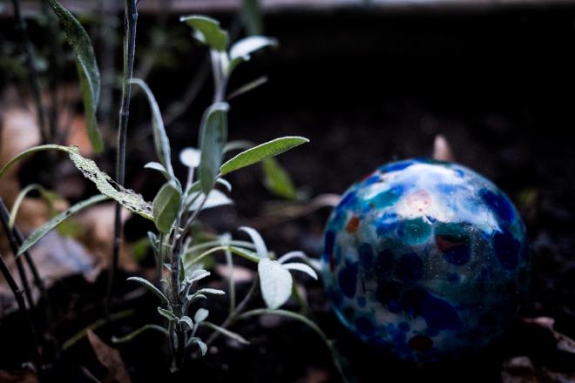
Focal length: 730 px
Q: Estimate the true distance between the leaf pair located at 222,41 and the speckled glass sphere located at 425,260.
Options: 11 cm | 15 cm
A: 15 cm
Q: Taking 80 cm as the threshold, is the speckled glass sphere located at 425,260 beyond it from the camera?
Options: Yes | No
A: No
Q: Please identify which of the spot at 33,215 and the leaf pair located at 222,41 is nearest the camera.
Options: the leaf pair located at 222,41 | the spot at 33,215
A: the leaf pair located at 222,41
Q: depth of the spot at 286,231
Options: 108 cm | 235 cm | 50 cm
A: 50 cm
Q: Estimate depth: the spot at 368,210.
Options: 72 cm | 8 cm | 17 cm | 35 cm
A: 35 cm
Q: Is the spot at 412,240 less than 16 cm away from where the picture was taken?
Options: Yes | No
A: No
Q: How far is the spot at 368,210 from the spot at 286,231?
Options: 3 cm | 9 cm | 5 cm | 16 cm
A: 16 cm
